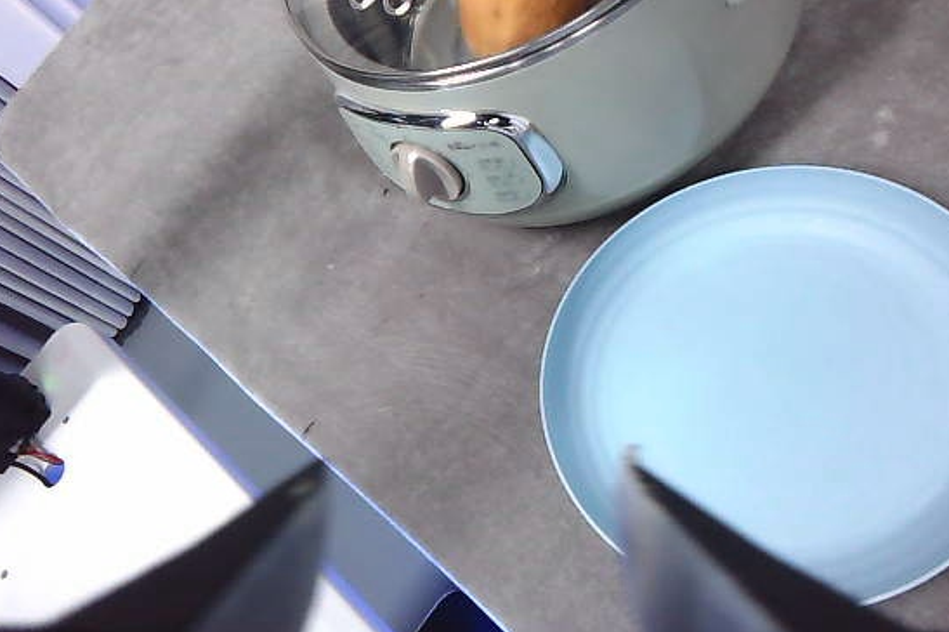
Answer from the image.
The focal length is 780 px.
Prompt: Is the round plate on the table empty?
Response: Yes, it is empty.

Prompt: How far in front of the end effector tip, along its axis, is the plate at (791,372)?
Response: ~20.0 centimeters

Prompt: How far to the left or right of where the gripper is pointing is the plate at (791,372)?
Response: right by 14.0 centimeters

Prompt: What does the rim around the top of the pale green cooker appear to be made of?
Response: Shiny metal

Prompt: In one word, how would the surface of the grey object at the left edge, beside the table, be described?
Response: Ridged

